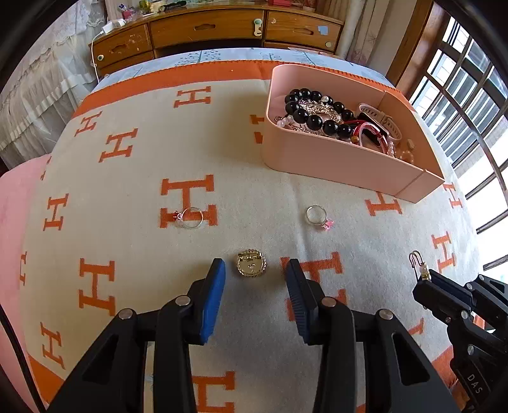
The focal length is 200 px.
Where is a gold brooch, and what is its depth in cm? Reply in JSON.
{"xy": [251, 264], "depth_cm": 12.6}
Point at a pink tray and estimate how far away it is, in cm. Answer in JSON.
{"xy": [343, 162], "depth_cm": 13.4}
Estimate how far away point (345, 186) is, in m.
0.158
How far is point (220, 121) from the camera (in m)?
0.182
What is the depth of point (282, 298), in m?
0.121
